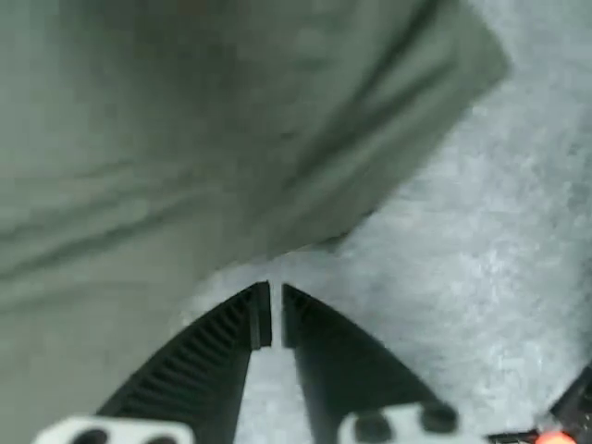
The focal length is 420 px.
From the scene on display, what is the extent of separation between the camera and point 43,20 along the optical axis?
0.170m

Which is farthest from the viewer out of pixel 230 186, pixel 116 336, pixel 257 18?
pixel 116 336

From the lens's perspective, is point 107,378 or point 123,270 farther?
point 107,378

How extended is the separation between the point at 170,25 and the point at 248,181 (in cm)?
7.1

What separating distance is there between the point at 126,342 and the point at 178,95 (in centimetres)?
13.3

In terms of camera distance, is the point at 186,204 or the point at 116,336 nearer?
the point at 186,204

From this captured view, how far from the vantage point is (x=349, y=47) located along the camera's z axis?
0.173 metres

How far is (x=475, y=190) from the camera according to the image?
193 millimetres

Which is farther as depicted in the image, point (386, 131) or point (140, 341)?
point (140, 341)

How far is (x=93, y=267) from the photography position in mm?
208

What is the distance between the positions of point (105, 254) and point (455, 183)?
17.0 cm

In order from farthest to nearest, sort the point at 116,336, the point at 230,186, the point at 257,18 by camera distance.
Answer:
the point at 116,336, the point at 230,186, the point at 257,18

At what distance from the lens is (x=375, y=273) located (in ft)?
0.684

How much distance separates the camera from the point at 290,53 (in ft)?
0.570

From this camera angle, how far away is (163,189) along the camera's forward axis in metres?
0.193

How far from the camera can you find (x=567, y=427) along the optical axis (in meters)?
0.242

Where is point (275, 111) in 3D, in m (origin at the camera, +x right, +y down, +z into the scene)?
(-0.008, -0.048, 0.182)

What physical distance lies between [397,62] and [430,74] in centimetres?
1.5

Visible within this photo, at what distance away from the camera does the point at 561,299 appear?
214mm

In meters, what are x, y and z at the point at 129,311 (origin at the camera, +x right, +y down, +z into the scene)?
(-0.086, 0.046, 0.217)

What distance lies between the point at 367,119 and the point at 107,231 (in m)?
0.132

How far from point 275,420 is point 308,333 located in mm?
159

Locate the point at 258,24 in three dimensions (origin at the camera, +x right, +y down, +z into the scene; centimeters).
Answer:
(-1.5, -8.0, 17.0)
